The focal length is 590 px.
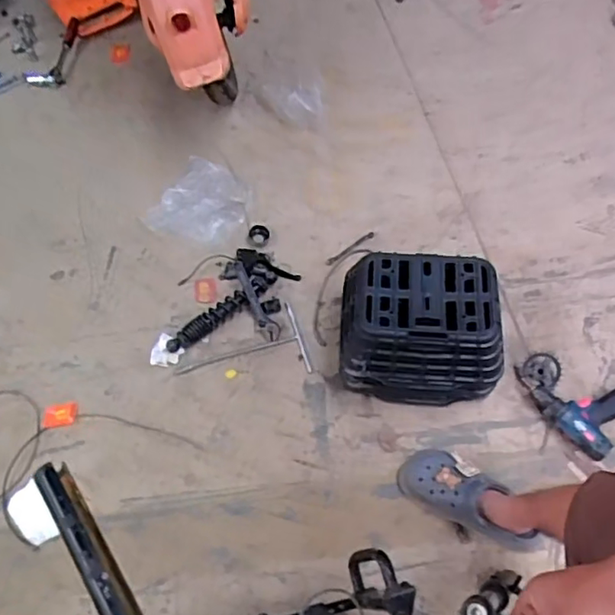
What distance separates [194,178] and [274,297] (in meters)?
0.422

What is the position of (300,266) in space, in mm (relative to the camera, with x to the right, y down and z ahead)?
(-17, -97, 1396)

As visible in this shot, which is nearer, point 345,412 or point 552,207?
point 345,412

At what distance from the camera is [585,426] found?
45.22 inches

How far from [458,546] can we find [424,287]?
0.492 meters

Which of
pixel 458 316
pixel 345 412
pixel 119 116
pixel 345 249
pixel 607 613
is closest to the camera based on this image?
pixel 607 613

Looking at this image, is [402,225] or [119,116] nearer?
[402,225]

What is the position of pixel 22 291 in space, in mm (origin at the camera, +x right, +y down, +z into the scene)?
(-691, -38, 1424)

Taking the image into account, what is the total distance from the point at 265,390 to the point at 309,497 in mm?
241

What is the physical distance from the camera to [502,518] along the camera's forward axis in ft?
3.413

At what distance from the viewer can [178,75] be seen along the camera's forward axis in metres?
1.373

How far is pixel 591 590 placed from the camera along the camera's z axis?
1.135ft

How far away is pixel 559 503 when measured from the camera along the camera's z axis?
879 mm

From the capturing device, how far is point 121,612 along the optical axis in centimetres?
35.1

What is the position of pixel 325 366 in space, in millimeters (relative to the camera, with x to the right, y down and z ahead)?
(39, 129, 1284)

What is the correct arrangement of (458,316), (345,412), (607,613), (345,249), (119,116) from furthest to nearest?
(119,116) → (345,249) → (345,412) → (458,316) → (607,613)

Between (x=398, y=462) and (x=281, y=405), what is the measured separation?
26.8cm

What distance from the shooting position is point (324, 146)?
1592mm

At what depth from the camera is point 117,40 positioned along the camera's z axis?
1728 millimetres

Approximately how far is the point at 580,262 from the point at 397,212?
0.442m

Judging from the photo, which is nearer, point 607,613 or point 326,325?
point 607,613

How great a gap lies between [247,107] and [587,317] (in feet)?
3.358

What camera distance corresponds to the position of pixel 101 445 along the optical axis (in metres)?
1.233
